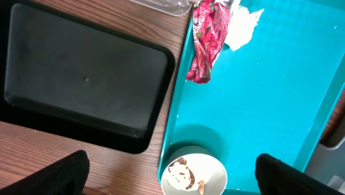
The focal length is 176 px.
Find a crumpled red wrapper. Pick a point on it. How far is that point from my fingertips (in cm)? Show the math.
Where the fingertips would meet: pixel (171, 160), depth ~ 9.5 cm
Crumpled red wrapper: pixel (203, 43), depth ~ 27.0 cm
Forward = object depth - fingertip depth = 27.0 - 9.5 = 17.5 cm
Right of the fingertips ~ 4.9 cm
Down from the fingertips ~ -11.6 cm
Total distance = sqrt(forward**2 + right**2 + down**2) = sqrt(17.5**2 + 4.9**2 + (-11.6)**2) = 21.6 cm
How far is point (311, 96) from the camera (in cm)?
33.4
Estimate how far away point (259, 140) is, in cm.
35.5
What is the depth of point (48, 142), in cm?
32.9
